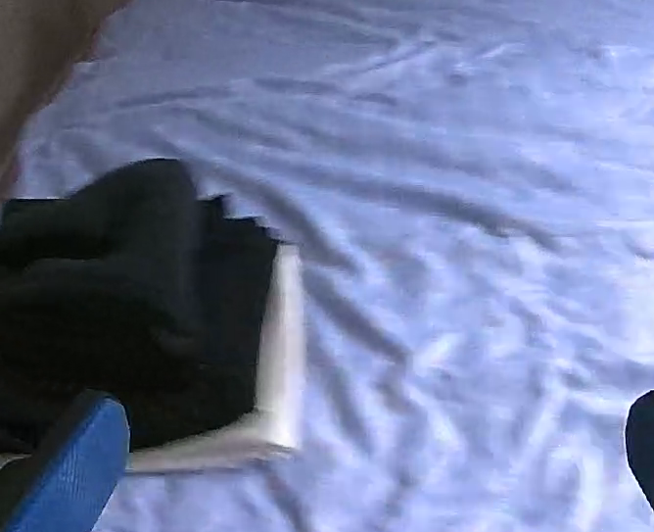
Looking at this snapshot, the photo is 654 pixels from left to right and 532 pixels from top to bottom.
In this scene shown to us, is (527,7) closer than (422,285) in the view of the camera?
No

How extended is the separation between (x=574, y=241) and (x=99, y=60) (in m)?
0.944

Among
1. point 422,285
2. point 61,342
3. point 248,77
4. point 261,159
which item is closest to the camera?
point 61,342

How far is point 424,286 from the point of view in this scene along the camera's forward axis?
2.002 ft

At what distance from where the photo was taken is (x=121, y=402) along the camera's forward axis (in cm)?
45.6

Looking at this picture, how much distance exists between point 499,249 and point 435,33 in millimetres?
498

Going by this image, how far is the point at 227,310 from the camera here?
52.4 centimetres

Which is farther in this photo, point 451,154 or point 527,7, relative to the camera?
point 527,7

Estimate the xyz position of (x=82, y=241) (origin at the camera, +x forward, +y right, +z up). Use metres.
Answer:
(0.479, -0.206, 0.018)

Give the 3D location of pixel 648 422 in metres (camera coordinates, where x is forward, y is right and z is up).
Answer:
(0.099, 0.060, -0.031)

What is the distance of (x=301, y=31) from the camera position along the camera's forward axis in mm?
1025

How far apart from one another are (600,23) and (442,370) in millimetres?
789

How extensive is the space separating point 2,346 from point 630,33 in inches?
42.15

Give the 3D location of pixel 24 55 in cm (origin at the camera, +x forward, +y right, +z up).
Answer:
(182.3, -106.8, 70.9)

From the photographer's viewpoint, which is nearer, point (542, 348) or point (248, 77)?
point (542, 348)

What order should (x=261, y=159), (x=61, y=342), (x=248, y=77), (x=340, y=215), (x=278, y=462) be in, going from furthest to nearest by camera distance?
(x=248, y=77) → (x=261, y=159) → (x=340, y=215) → (x=278, y=462) → (x=61, y=342)

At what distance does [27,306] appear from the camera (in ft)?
1.471

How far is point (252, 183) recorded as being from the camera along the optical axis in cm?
73.9

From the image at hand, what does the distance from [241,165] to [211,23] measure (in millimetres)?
507

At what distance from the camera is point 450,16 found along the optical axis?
3.292 ft

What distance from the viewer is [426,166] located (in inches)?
28.81

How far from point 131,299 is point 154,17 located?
96.4 centimetres

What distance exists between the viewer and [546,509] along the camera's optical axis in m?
0.451
